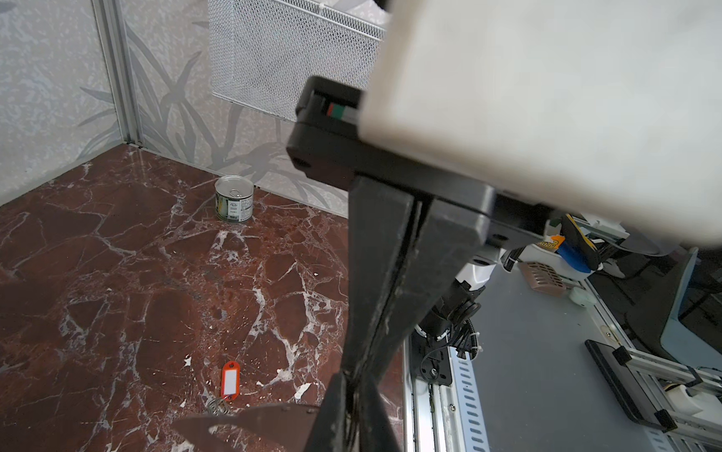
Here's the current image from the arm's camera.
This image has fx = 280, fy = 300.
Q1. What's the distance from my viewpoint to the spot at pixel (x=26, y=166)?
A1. roughly 50.5 cm

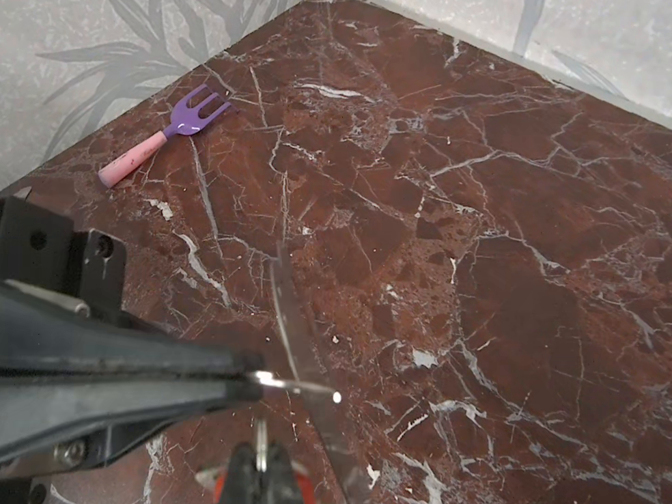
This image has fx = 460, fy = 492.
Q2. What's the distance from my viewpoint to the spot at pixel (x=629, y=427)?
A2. roughly 40.5 cm

